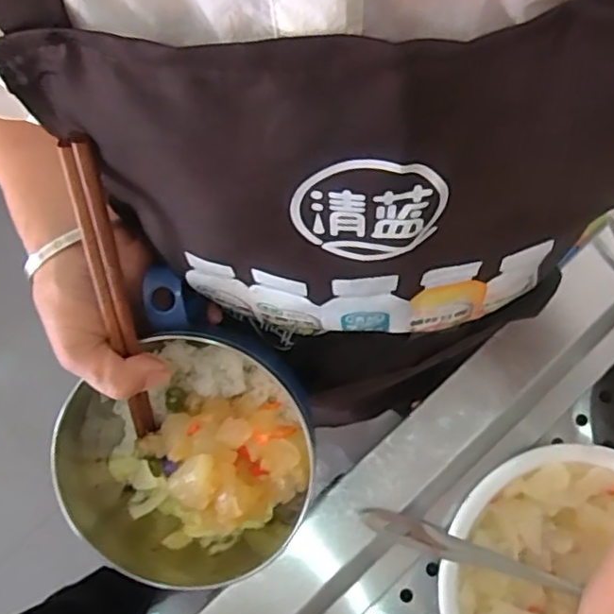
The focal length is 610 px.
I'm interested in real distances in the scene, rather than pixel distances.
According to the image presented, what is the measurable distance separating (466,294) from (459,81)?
0.140 metres

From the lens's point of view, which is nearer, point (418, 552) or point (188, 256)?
point (188, 256)

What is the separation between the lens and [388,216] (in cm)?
22.9

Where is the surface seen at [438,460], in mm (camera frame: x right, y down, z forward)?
(107, 125, 501)

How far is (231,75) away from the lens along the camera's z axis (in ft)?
0.620

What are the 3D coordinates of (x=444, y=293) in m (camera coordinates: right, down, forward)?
(0.067, -0.007, 0.298)

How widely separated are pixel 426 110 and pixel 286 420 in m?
0.241

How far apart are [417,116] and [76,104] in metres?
0.124

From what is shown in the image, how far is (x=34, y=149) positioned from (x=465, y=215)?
0.791 feet

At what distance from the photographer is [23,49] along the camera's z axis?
0.205 metres

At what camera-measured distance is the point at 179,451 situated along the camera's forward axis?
0.360 metres

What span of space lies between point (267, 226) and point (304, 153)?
4.4 centimetres

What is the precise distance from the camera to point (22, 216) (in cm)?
33.4

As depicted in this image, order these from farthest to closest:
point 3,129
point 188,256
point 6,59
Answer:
point 3,129, point 188,256, point 6,59

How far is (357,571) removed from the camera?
1.602 feet

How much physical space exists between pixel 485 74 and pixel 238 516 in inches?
10.79

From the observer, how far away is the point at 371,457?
49.8cm

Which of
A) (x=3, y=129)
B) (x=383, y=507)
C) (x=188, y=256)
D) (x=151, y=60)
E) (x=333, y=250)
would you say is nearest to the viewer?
(x=151, y=60)

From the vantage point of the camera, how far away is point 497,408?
0.512 m

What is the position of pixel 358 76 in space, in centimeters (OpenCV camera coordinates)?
(1.5, -6.8, 18.2)

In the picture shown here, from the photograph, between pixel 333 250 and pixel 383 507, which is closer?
pixel 333 250

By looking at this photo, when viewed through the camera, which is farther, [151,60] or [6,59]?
[6,59]

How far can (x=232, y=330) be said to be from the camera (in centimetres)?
39.7
